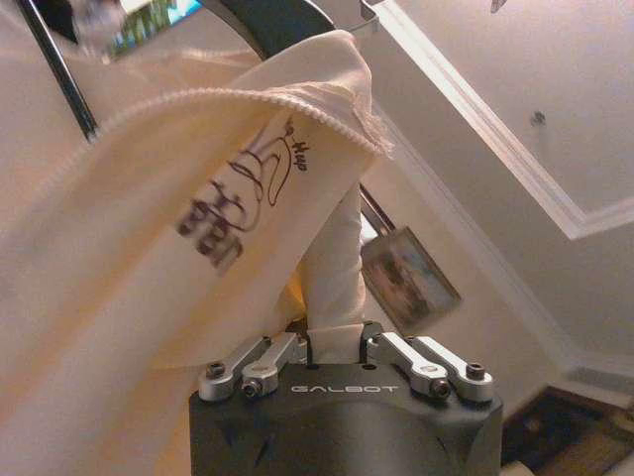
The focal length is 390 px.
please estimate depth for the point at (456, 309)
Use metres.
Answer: around 3.365m
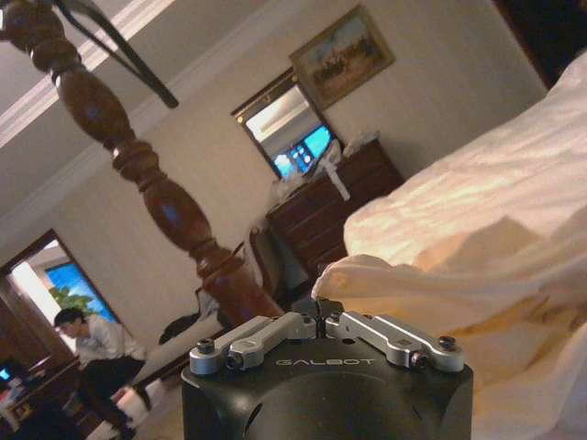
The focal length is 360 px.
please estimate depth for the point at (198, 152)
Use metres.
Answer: around 3.733m
